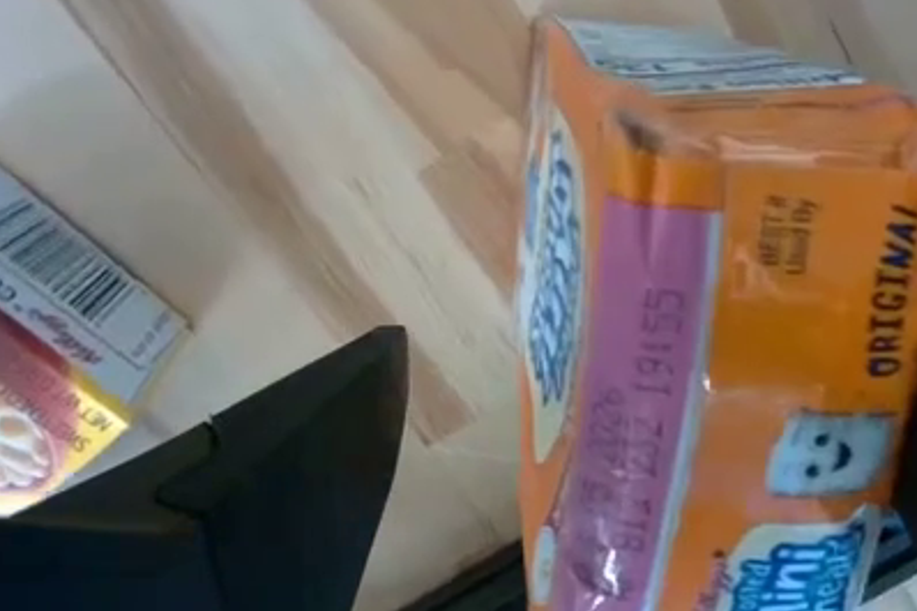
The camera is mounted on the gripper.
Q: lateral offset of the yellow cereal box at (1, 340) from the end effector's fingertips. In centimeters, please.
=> Left 12 cm.
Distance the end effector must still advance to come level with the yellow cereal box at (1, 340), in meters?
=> 0.03 m.
